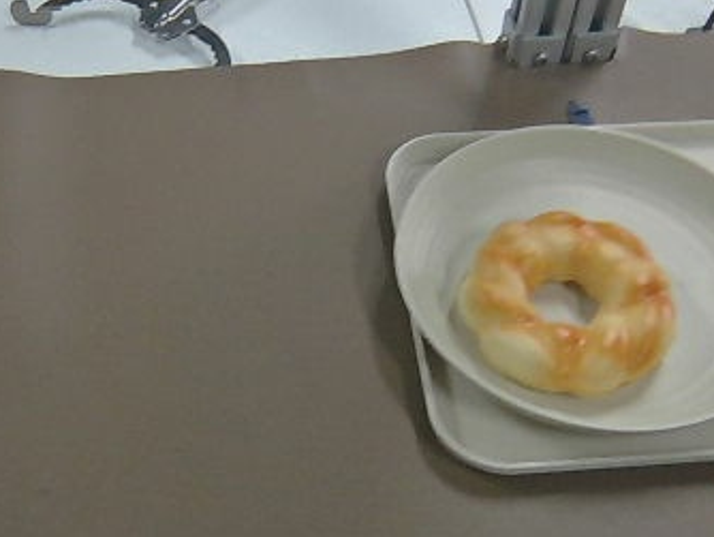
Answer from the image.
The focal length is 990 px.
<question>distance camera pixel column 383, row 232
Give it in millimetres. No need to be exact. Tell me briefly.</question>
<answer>Around 552 mm.</answer>
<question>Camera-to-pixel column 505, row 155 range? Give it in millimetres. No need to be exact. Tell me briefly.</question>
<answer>563 mm or so.</answer>
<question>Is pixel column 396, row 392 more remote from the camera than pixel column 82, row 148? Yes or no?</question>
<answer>no</answer>
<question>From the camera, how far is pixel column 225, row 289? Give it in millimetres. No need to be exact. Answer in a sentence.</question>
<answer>The camera is 521 mm from pixel column 225, row 289.</answer>
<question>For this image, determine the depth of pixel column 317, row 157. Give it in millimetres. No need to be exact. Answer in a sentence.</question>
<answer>I'd estimate 588 mm.</answer>
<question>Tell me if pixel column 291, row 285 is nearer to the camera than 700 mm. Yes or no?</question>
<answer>yes</answer>
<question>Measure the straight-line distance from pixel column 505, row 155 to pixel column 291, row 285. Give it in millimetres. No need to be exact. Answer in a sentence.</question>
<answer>That's roughly 141 mm.</answer>
